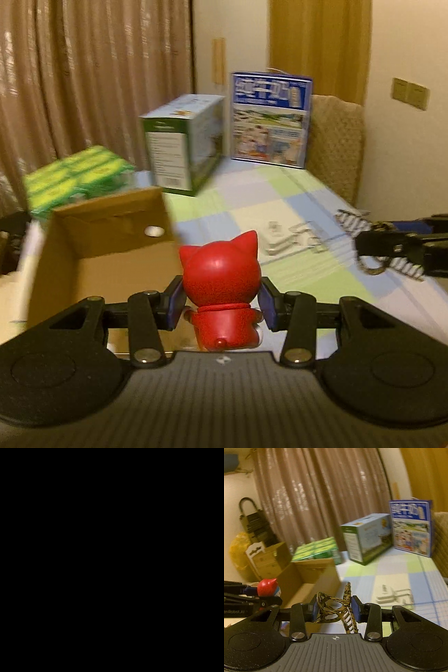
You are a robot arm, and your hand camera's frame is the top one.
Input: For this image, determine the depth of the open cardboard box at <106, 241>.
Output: 45.7 centimeters
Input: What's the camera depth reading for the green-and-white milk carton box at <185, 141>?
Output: 55.0 centimeters
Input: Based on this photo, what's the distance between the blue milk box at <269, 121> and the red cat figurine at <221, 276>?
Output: 66.3 centimeters
